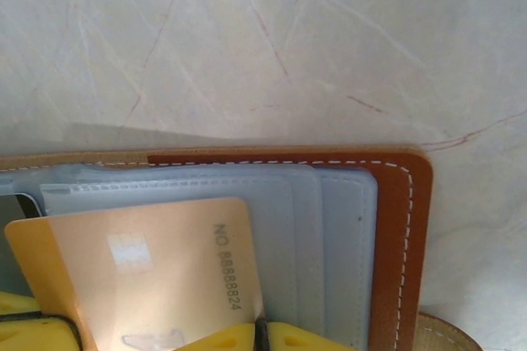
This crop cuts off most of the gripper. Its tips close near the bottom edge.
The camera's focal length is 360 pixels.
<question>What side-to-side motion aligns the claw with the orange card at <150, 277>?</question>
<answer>left by 2.6 centimeters</answer>
